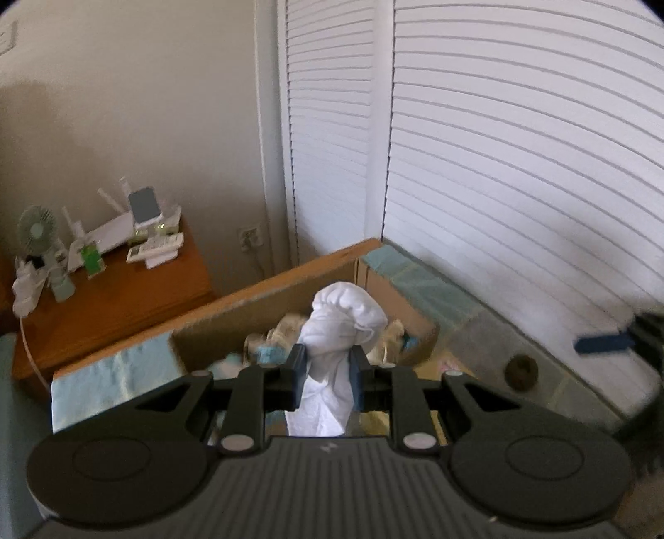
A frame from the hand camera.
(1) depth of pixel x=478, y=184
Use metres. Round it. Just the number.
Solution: 0.35
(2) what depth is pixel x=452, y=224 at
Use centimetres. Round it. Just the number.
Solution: 41
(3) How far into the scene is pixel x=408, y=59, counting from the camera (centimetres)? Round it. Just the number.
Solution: 35
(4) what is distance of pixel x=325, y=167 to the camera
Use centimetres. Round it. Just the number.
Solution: 70
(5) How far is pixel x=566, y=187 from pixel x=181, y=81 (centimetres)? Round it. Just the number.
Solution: 84
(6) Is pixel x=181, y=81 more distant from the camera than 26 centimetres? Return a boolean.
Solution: True
